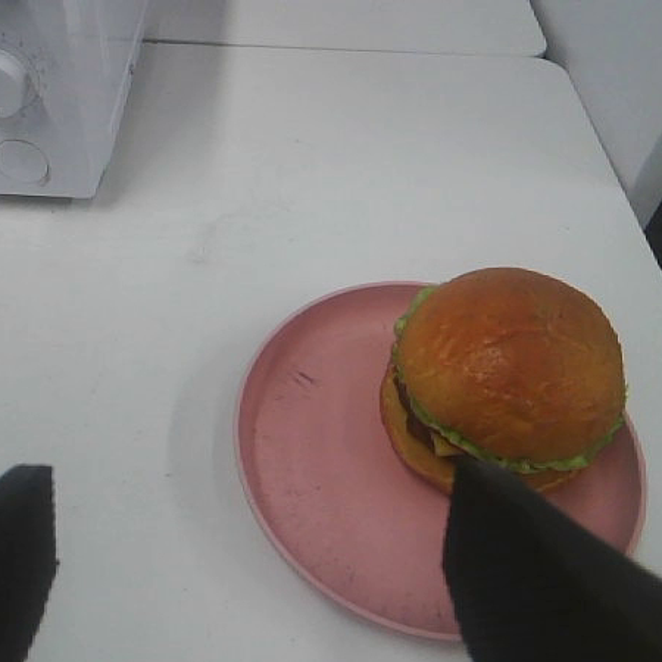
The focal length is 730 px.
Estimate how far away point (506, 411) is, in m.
0.320
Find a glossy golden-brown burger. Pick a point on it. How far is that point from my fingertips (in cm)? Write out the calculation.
Where the fingertips would meet: pixel (253, 514), depth: about 12.0 cm
Glossy golden-brown burger: pixel (505, 375), depth: about 31.9 cm
Forward = object depth - fingertip depth = 31.9 - 12.0 = 19.9 cm
Right of the fingertips: about 11.0 cm
Down from the fingertips: about -0.9 cm
Distance = sqrt(forward^2 + right^2 + down^2) = sqrt(19.9^2 + 11.0^2 + (-0.9)^2) = 22.8 cm
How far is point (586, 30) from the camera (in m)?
0.647
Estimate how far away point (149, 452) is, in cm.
40.5
